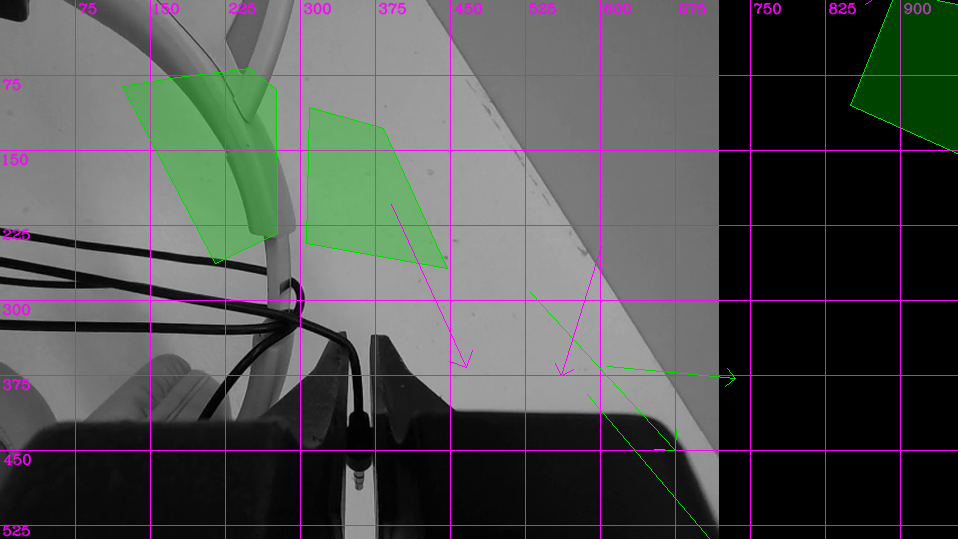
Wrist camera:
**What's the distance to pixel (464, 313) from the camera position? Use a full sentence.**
The picture puts pixel (464, 313) at a depth of 19.5 inches.

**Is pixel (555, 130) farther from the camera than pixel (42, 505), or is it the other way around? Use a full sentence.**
Of pixel (555, 130) and pixel (42, 505), the camera is farther from pixel (555, 130).

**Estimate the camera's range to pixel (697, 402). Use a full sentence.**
The distance between the lens and pixel (697, 402) is 22.3 inches.

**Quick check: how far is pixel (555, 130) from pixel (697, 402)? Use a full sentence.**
Measured in 3D, the distance from pixel (555, 130) to pixel (697, 402) is 15.6 inches.

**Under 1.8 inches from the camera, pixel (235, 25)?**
No.

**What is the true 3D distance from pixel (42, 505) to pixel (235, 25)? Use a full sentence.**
The Euclidean distance from pixel (42, 505) to pixel (235, 25) measures 4.2 inches.

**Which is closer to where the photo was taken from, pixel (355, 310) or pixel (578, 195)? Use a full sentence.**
Of pixel (355, 310) and pixel (578, 195), the shallower in depth is pixel (355, 310).

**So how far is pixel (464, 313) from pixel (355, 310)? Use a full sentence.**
Measured in 3D, the distance from pixel (464, 313) to pixel (355, 310) is 5.1 inches.

